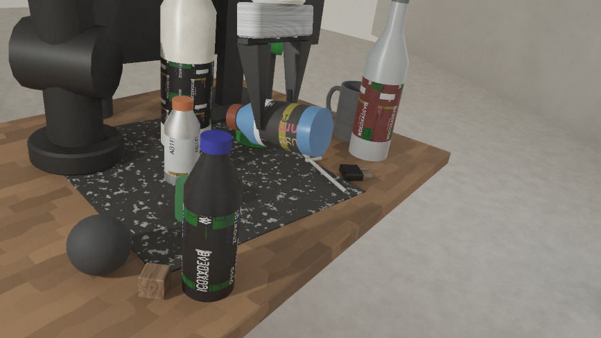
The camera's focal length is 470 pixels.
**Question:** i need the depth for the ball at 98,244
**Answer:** About 482 mm

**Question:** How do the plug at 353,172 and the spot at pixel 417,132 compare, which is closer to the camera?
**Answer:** The plug at 353,172

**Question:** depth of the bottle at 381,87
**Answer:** About 822 mm

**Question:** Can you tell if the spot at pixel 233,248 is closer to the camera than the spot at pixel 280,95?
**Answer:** Yes

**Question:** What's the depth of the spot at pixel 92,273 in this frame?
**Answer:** About 493 mm

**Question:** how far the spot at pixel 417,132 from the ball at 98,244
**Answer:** About 2578 mm

